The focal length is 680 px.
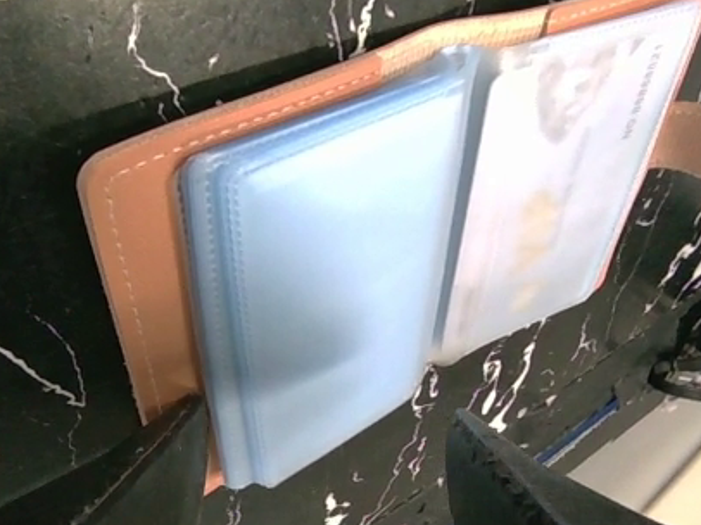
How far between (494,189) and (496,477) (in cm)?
7.7

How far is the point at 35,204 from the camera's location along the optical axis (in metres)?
0.102

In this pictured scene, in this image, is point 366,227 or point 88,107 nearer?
point 88,107

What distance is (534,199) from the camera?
0.171 m

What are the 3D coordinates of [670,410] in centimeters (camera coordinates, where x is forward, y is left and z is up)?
(53.8, -25.6, -11.8)

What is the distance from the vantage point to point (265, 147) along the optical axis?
11.0 cm

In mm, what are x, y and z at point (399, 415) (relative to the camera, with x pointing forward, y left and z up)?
(224, -16, -51)

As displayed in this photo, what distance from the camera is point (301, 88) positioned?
115 millimetres

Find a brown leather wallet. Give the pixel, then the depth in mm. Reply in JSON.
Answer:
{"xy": [128, 271], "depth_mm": 112}

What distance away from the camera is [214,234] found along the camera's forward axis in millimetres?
113

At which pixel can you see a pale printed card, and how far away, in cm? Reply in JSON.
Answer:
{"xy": [560, 133], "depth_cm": 16.1}

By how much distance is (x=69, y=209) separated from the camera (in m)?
0.106

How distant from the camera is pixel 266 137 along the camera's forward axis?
0.111 meters

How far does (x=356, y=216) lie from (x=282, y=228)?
0.057 ft

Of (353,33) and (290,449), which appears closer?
(353,33)

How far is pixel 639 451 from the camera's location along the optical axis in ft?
1.835

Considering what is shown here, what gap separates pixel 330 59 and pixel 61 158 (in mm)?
50

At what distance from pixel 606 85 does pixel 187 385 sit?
0.116 meters

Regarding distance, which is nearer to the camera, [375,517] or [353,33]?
[353,33]
